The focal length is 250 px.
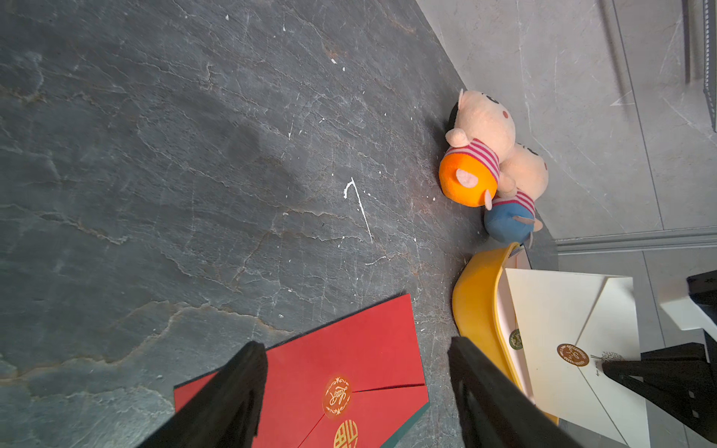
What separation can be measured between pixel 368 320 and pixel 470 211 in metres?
0.282

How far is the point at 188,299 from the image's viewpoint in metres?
0.161

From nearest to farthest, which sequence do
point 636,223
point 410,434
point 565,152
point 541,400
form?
point 410,434 < point 541,400 < point 565,152 < point 636,223

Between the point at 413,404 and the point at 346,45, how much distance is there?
39.1cm

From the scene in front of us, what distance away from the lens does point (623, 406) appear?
0.902 feet

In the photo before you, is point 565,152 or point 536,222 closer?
point 536,222

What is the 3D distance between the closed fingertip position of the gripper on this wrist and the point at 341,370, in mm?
149

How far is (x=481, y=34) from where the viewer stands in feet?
1.555

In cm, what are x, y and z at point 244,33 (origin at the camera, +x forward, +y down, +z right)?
(21.8, -14.8, -9.8)

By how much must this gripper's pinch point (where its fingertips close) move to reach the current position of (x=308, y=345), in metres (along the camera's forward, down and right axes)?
(0.111, 0.050, -0.040)

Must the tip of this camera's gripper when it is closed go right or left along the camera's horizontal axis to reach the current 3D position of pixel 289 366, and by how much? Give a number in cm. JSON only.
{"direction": "left", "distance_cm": 5.2}

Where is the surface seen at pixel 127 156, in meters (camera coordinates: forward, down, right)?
(0.154, -0.033, -0.141)

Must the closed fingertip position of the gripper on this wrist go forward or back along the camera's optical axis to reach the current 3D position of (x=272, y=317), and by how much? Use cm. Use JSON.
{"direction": "forward", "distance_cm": 9.7}

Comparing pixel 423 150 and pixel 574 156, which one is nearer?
pixel 423 150

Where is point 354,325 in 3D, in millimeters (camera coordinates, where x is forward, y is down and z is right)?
(237, 99, -3)

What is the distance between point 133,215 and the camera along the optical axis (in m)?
0.151

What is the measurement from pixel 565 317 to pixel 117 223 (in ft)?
1.392

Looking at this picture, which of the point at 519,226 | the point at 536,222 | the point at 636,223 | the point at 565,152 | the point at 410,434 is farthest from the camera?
the point at 636,223

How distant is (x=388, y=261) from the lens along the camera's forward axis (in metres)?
0.285

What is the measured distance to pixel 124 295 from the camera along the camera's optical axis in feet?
0.468

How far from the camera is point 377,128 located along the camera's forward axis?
0.313 metres

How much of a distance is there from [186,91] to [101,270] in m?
0.121

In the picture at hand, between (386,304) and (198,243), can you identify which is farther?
(386,304)

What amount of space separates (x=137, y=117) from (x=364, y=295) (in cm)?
22.1

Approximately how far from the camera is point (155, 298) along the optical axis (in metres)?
0.151

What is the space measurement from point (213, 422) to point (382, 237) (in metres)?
0.232

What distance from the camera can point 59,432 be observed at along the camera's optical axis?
12.0cm
